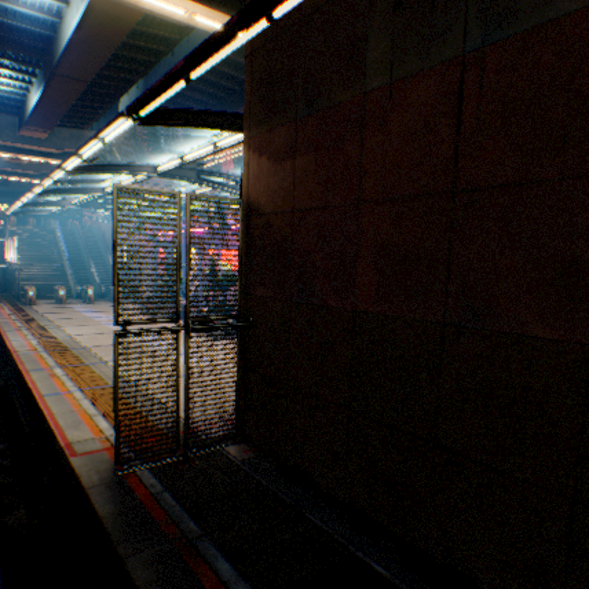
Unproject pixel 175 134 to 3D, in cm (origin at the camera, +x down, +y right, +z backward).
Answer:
(-1410, -1054, -3915)

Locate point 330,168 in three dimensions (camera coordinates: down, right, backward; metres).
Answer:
(-1.90, 0.54, -6.77)

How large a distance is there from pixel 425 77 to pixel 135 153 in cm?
4362

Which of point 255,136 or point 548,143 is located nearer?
point 548,143

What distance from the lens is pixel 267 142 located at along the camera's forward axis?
8.09 m

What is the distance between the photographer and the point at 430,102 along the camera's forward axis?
5.38 m

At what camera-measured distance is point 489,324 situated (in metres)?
4.81

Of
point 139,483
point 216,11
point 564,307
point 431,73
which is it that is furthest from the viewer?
point 216,11

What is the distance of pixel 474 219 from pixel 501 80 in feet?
4.65

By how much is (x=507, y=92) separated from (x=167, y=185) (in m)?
45.1

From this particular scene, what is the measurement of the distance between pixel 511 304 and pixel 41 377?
13181 mm

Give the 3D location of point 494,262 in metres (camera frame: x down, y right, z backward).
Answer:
(-0.34, 2.13, -4.76)

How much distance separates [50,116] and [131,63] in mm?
9635

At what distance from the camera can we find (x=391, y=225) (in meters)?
5.86

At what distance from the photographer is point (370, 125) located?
613cm

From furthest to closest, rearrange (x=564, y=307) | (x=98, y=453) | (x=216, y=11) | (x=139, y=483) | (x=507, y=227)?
(x=216, y=11), (x=98, y=453), (x=139, y=483), (x=507, y=227), (x=564, y=307)

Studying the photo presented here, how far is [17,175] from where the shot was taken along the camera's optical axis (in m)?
51.1

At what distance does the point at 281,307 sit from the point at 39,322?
68.0 feet

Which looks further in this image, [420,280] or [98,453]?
[98,453]

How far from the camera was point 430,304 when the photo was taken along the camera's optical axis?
5.40 metres

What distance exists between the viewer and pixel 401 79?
225 inches

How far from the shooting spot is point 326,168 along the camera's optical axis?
6844mm
